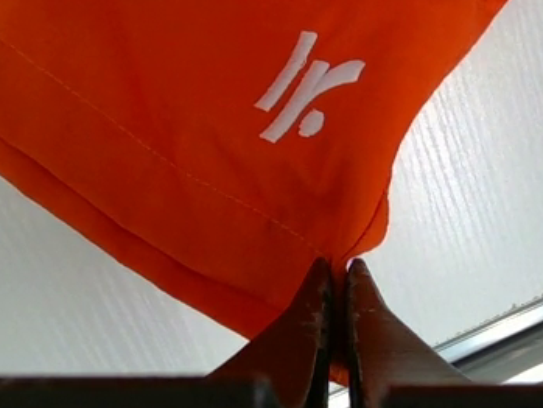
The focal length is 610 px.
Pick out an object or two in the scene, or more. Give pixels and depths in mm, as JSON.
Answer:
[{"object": "shorts", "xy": [154, 8], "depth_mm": 201}]

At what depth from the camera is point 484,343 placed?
0.859 feet

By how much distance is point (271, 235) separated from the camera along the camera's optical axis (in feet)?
0.686

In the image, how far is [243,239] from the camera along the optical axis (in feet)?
0.693

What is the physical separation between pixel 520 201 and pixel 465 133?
0.131ft

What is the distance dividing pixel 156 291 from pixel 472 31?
14.9 cm

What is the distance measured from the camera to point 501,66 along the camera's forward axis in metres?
0.226

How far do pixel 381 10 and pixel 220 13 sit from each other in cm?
5.3

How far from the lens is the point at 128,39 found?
0.669 feet

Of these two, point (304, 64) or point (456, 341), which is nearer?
point (304, 64)

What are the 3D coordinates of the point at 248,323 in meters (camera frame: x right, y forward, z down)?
(-0.007, 0.208, 0.040)

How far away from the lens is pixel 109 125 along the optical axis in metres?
0.210

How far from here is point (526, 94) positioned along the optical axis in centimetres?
23.1

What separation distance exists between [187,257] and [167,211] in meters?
0.017

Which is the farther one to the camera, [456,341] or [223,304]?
[456,341]

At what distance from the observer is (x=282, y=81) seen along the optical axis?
8.13 inches

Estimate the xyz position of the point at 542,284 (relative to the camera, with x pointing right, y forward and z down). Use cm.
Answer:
(11.9, 25.5, 3.5)
